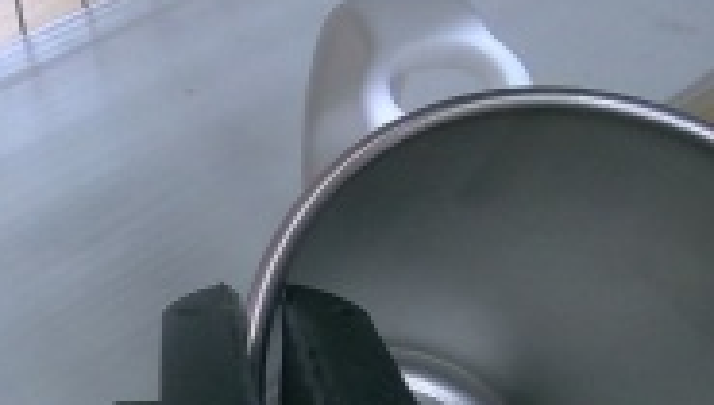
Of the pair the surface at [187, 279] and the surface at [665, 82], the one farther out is the surface at [665, 82].
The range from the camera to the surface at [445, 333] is 18.8cm.
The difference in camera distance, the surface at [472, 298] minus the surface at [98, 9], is -11.8cm.
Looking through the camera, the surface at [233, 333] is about 9.9cm away.
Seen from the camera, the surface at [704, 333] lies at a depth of 16.4cm.
